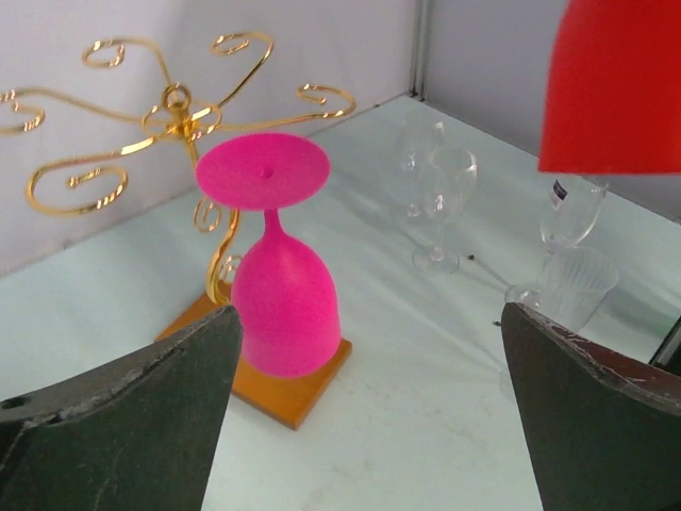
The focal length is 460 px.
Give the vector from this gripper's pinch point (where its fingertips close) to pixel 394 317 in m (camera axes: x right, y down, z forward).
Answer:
(0.064, 0.064, 0.455)

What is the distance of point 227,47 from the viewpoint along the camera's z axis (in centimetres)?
74.8

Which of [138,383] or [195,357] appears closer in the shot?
[138,383]

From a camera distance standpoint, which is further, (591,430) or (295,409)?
(295,409)

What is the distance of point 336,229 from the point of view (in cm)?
73.1

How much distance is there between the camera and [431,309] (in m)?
0.611

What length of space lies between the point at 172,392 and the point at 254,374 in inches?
17.50

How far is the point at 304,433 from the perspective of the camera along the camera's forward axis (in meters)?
0.499

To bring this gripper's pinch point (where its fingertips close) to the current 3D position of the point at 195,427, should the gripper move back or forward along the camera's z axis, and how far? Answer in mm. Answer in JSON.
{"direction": "back", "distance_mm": 34}

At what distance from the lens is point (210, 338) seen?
12.5cm

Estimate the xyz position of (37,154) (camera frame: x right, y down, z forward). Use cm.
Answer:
(-41.5, -13.8, 65.5)

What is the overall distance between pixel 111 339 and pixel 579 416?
0.616 meters

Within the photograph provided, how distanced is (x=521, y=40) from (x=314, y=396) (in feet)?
2.523

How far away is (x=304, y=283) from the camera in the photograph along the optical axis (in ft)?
1.030

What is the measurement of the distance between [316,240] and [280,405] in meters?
0.285

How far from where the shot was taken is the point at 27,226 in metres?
0.694

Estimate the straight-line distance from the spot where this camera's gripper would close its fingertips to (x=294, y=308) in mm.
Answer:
169

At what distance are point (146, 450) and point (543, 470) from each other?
0.091 m

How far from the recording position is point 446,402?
51.6 centimetres

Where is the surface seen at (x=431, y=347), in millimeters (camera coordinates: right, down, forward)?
(115, 116, 570)

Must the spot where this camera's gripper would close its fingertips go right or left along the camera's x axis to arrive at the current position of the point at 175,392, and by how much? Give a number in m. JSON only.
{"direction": "left", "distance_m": 0.045}

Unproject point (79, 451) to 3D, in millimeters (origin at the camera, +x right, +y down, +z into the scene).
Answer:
(-39, 30, 71)

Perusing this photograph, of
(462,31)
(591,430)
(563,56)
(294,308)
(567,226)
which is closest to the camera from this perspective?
(591,430)

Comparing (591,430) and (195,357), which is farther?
(195,357)

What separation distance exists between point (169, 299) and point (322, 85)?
52.9 cm

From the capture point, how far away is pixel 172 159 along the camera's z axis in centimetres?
79.3

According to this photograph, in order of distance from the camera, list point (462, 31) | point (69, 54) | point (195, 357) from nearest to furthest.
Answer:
1. point (195, 357)
2. point (69, 54)
3. point (462, 31)
